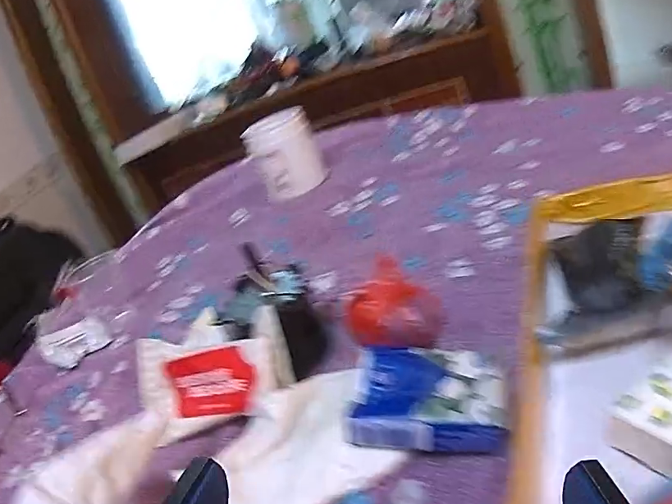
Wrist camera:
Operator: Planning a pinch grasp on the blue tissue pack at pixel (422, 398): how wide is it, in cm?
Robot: 6.9 cm
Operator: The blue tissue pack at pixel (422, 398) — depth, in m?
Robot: 0.231 m, roughly.
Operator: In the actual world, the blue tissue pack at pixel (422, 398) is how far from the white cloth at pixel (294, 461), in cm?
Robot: My estimate is 7.9 cm.
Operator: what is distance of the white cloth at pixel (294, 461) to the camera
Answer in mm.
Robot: Close to 256 mm.
